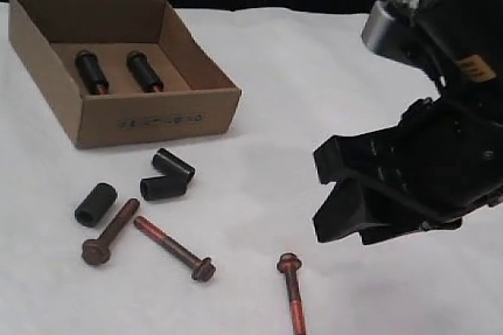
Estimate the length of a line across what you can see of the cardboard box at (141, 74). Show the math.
Actual size ~ 16.4 cm
Edges: (29, 74), (225, 74)
Size in pixels = 225 - 29 = 196 px
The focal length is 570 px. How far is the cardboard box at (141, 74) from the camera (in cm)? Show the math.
Distance from the camera = focal length * actual size / size in pixels = 570 * 16.4 / 196 = 47.7 cm
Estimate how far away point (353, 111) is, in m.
0.693
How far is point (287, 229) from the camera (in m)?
0.518
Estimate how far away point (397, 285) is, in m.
0.526
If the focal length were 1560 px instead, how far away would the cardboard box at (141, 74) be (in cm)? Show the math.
Distance from the camera = focal length * actual size / size in pixels = 1560 * 16.4 / 196 = 130.5 cm
